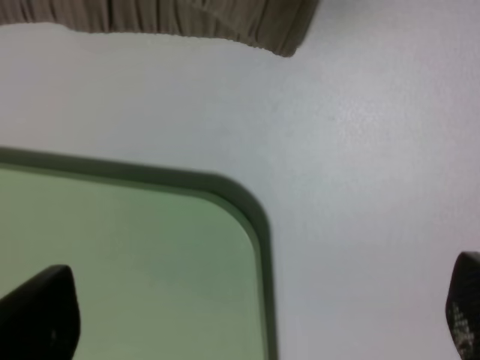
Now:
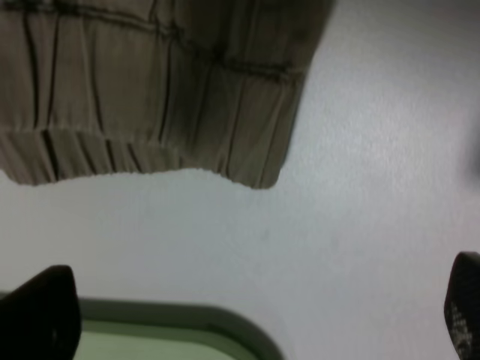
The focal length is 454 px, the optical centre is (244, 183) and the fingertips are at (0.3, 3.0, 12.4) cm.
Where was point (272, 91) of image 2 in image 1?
out of view
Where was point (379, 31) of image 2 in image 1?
out of view
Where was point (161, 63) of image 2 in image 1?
out of view
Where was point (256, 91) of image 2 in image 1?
out of view
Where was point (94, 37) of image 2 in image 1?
out of view
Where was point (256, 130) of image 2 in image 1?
out of view
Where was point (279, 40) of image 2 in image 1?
out of view
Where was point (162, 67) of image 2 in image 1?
out of view
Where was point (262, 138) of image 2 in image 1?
[291, 4]
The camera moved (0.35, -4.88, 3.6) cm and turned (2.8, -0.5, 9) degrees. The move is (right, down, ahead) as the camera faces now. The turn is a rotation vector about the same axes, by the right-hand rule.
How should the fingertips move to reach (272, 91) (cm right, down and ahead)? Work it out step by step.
In image 1: out of view, so can't triangulate
Depth ~ 13.8 cm
Right of the camera = (x - centre x) * depth / focal length = (272 - 244) * 13.8 / 454 = 0.9 cm
Down from the camera = (y - centre y) * depth / focal length = (91 - 183) * 13.8 / 454 = -2.8 cm
From the fingertips = (right, down, depth) - fingertips = (0.9, -2.8, 13.8) - (0.3, 3.0, 12.4) = (0.6, -5.8, 1.4) cm
Is that point where the fingertips would close? no
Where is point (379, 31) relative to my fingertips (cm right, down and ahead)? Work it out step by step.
In image 1: out of view, so can't triangulate
Depth ~ 13.6 cm
Right of the camera = (x - centre x) * depth / focal length = (379 - 244) * 13.6 / 454 = 4.0 cm
Down from the camera = (y - centre y) * depth / focal length = (31 - 183) * 13.6 / 454 = -4.6 cm
From the fingertips = (right, down, depth) - fingertips = (4.0, -4.6, 13.6) - (0.3, 3.0, 12.4) = (3.7, -7.6, 1.2) cm
Is that point where the fingertips would close? no
